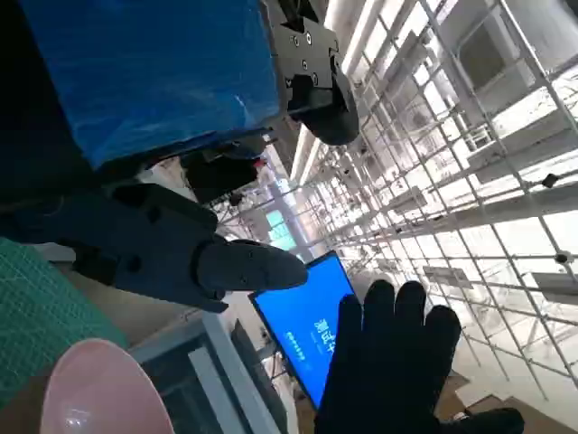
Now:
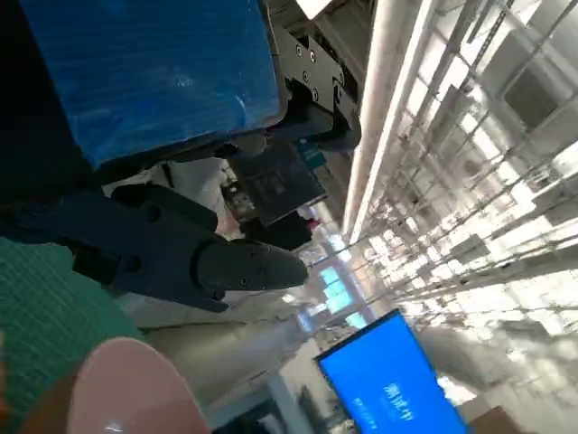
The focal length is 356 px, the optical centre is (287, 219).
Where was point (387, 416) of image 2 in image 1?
[316, 348]
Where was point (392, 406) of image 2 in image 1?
[321, 340]
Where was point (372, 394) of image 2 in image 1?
[303, 329]
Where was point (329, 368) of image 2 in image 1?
[263, 305]
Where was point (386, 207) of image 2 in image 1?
[334, 154]
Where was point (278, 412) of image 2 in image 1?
[210, 345]
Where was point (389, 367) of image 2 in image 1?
[321, 305]
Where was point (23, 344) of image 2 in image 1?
out of view
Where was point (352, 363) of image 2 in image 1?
[286, 300]
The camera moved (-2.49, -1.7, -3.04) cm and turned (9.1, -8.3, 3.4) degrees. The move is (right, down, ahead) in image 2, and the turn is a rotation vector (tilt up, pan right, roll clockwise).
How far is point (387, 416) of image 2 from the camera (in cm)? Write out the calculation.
In image 1: (316, 348)
Lens distortion: small
With the camera's turn undone = (316, 348) rotated by (-9.1, 8.3, -3.4) degrees = (384, 417)
Shift in x = 384 − 387 = -3 px, too small to triangulate
Depth ≈ 107.5 cm
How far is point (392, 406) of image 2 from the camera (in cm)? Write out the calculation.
In image 1: (321, 340)
Lens distortion: small
With the camera's turn undone = (321, 340) rotated by (-9.1, 8.3, -3.4) degrees = (388, 408)
Shift in x = 388 − 392 = -4 px, too small to triangulate
Depth ≈ 108.2 cm
